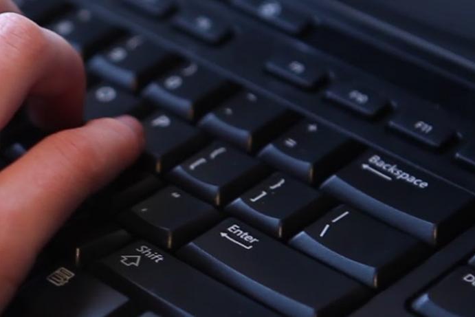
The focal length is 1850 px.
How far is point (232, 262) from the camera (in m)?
0.386
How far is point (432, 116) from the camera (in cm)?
42.2
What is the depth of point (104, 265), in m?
0.390
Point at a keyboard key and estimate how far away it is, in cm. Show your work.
Location: (404, 197)
Endpoints: (336, 174), (472, 222)
Apparent span = √((472 − 336)² + (222 − 174)²) = 144 px
True span ≈ 3.1 cm
Distance = focal length × true span ÷ apparent span = 1850 × 3.1 ÷ 144 = 39.8 cm
